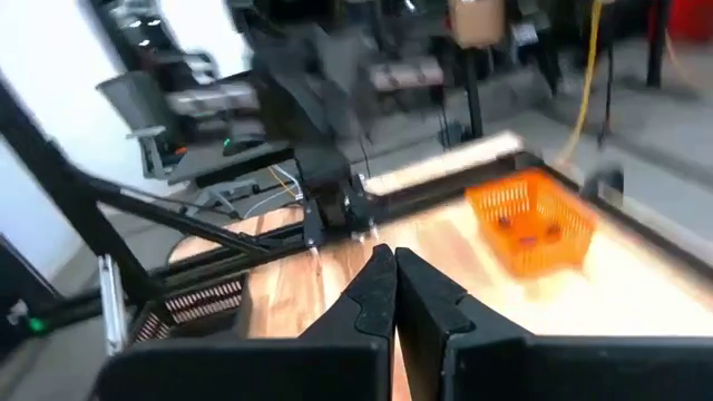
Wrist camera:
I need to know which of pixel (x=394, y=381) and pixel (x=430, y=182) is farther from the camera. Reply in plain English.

Of pixel (x=394, y=381) and pixel (x=430, y=182), the one with the larger depth is pixel (x=430, y=182).

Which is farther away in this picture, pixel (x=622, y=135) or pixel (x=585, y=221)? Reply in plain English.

Of pixel (x=622, y=135) and pixel (x=585, y=221), the one with the larger depth is pixel (x=622, y=135).

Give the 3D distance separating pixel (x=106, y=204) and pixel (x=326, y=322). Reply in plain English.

The straight-line distance between pixel (x=106, y=204) and pixel (x=326, y=322) is 24.2 inches.

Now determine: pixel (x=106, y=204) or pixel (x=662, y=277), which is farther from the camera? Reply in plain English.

Looking at pixel (x=106, y=204) and pixel (x=662, y=277), the one further back is pixel (x=106, y=204).

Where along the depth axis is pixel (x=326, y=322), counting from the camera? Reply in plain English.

The scene depth at pixel (x=326, y=322) is 2.4 inches.

